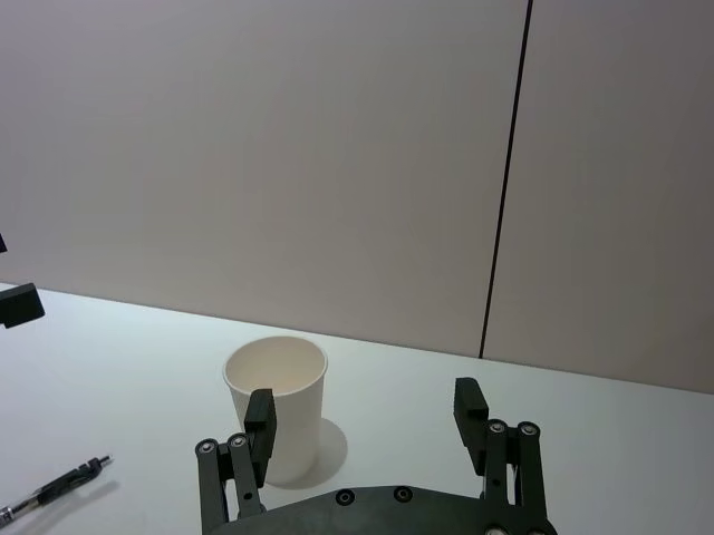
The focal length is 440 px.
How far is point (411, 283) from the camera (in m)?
0.558
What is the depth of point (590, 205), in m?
0.459
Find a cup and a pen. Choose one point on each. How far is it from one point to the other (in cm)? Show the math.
Cup: at (288, 365), depth: about 42.3 cm
Pen: at (75, 478), depth: about 39.3 cm
Difference across the image: about 21.2 cm
Depth difference = 42.3 - 39.3 = 3.0 cm
Distance = sqrt(difference across the image^2 + depth difference^2) = sqrt(21.2^2 + 3.0^2) = 21.4 cm
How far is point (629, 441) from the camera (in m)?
0.448
